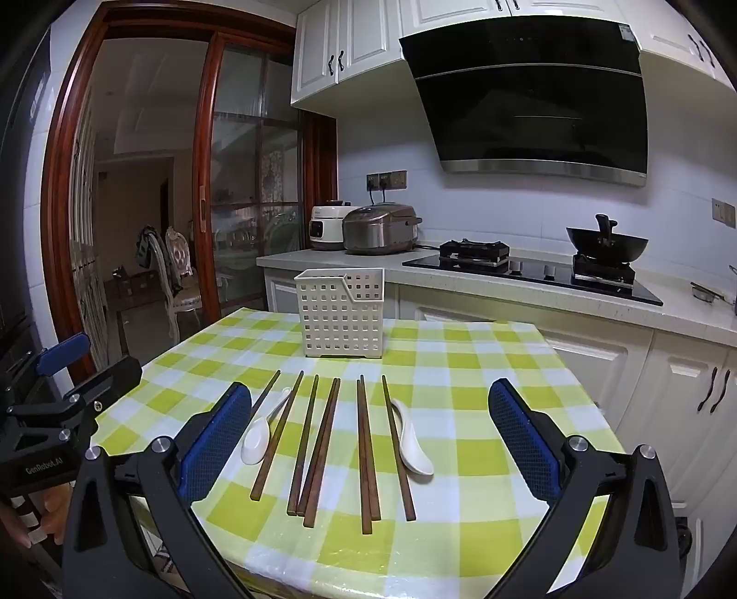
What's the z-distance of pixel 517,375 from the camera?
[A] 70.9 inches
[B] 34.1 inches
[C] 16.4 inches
C

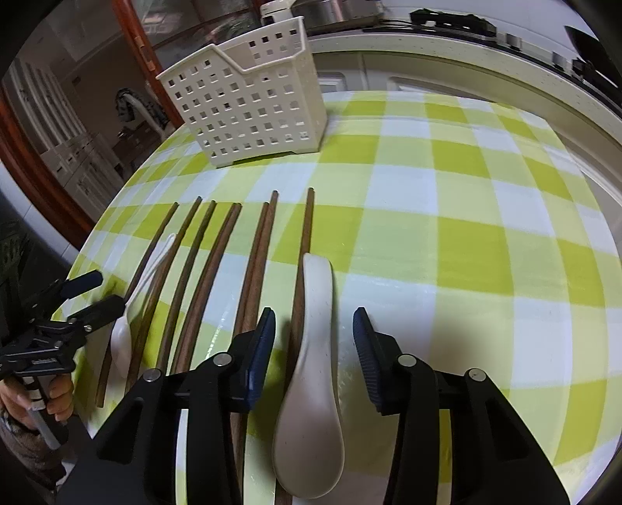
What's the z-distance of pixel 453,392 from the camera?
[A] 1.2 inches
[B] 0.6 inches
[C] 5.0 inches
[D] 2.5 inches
D

